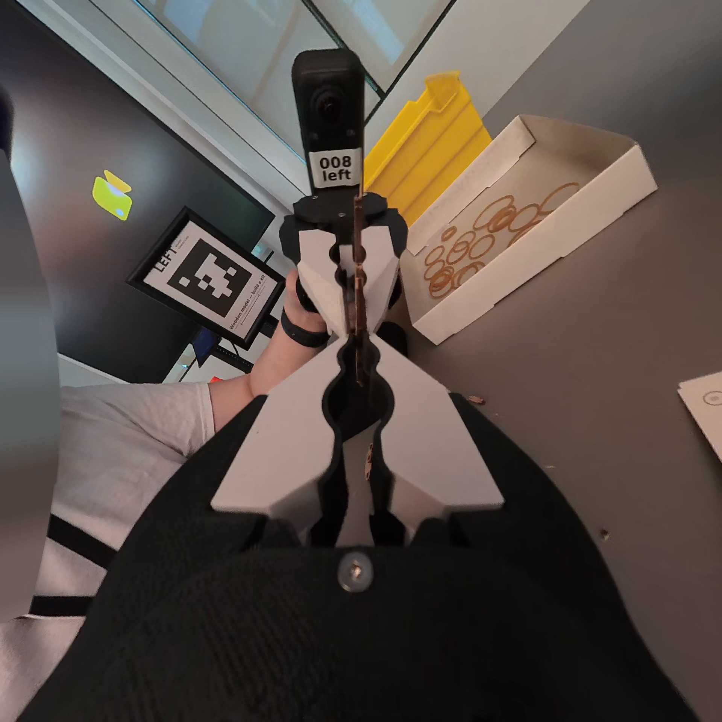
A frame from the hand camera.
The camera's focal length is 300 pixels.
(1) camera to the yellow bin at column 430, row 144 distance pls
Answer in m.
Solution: Approx. 0.316 m.
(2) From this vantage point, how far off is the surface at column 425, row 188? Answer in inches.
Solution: Approx. 13.7 in.
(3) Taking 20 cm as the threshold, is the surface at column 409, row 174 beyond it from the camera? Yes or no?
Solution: Yes.
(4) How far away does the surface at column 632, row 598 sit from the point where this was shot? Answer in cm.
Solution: Approx. 10.8 cm.
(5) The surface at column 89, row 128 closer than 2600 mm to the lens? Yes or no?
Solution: Yes.
